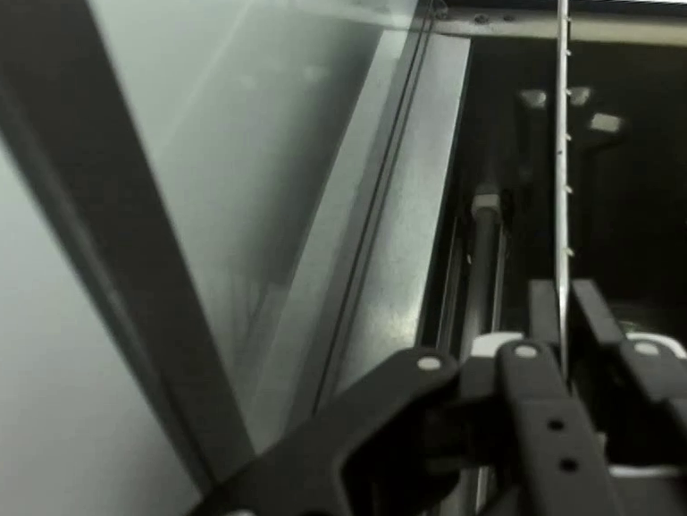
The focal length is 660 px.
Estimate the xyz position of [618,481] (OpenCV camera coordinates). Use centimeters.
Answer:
(3.9, 3.2, 8.9)

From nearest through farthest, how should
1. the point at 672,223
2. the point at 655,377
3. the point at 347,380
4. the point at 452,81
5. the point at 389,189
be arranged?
the point at 655,377
the point at 347,380
the point at 389,189
the point at 452,81
the point at 672,223

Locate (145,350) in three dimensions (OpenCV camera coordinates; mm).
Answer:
(-24, 11, 84)

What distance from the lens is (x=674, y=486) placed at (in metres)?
0.089

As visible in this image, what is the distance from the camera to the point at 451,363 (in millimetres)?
122

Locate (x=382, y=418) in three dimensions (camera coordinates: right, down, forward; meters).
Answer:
(0.006, 0.026, 0.106)

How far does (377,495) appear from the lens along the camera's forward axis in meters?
0.108

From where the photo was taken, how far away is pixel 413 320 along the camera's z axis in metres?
0.198

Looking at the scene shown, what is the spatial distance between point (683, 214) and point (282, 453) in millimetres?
323

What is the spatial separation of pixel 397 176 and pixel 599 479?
17.3 centimetres

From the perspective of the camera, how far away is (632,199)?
1.151ft

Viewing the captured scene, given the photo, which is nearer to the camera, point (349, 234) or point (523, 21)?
point (349, 234)

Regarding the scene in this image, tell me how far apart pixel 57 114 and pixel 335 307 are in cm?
14.5

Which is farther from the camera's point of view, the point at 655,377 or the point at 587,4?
the point at 587,4

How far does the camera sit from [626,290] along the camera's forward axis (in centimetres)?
39.8

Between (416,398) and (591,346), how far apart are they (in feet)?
0.178

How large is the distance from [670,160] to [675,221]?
0.042 m

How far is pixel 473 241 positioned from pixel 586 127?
8.5cm

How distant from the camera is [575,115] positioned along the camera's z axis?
32.3cm

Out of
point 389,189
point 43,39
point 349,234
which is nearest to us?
point 43,39

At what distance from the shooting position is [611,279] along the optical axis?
0.395 m

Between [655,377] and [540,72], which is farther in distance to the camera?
[540,72]

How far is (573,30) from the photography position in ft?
0.998
